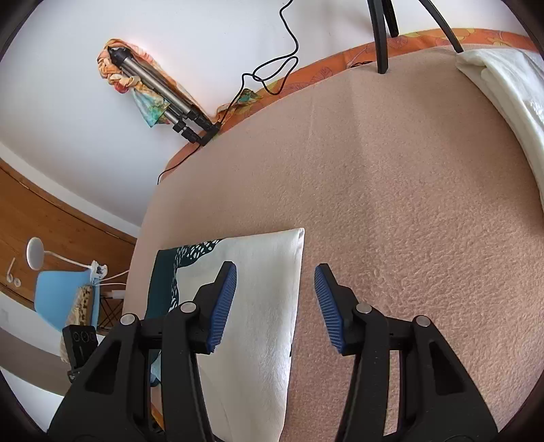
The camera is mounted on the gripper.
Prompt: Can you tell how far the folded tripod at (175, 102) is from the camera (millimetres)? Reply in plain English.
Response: Estimated at 338 mm.

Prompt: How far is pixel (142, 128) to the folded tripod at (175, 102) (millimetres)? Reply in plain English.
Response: Looks like 228 mm.

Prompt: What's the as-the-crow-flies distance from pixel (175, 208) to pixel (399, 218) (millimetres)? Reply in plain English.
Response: Just about 351 mm.

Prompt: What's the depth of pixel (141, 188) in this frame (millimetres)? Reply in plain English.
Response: The depth is 817 mm.

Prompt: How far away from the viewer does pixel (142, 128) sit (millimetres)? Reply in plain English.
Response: Looks like 476 mm.

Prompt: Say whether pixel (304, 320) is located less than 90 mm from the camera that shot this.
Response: No.

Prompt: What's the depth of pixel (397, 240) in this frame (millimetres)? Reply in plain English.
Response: 110 mm, roughly.

